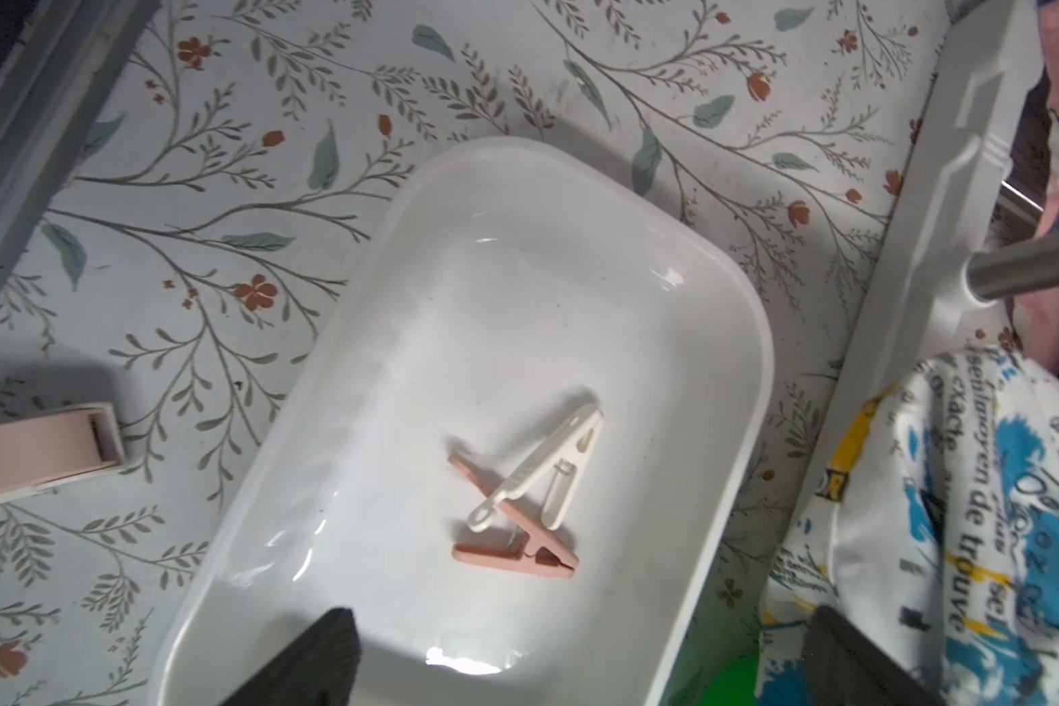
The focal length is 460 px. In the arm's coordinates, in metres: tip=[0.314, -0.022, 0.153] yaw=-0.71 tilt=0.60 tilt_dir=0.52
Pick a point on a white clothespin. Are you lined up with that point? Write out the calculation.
White clothespin: at (540, 460)
Going straight down, the gripper lands at: (520, 513)
Error right in the picture ≈ 0.010 m
Error up in the picture ≈ 0.023 m
Picture right, in the arm's axes = (cos(yaw), sin(yaw)) = (cos(-0.71), sin(-0.71)) = (0.758, -0.652)
Picture up, in the arm's axes = (-sin(yaw), cos(yaw)) = (0.652, 0.758)
Move = error right × picture right + error up × picture up = 0.010 × (0.758, -0.652) + 0.023 × (0.652, 0.758) = (0.023, 0.011) m
Target = tip + move = (0.314, -0.022) + (0.023, 0.011) = (0.337, -0.011) m
Distance to move = √(0.023² + 0.011²) = 0.025 m
Lined up (within 0.02 m)? 0.025 ≥ 0.02, so no
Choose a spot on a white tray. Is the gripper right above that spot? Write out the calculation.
White tray: at (738, 304)
Going straight down, the gripper lands at: (520, 513)
Error right in the picture ≈ 0.087 m
Error up in the picture ≈ 0.086 m
Picture right, in the arm's axes = (cos(yaw), sin(yaw)) = (cos(-0.71), sin(-0.71)) = (0.758, -0.652)
Picture up, in the arm's axes = (-sin(yaw), cos(yaw)) = (0.652, 0.758)
Move = error right × picture right + error up × picture up = 0.087 × (0.758, -0.652) + 0.086 × (0.652, 0.758) = (0.122, 0.008) m
Target = tip + move = (0.314, -0.022) + (0.122, 0.008) = (0.436, -0.014) m
Distance to move = √(0.122² + 0.008²) = 0.122 m
Lined up (within 0.02 m)? 0.122 ≥ 0.02, so no
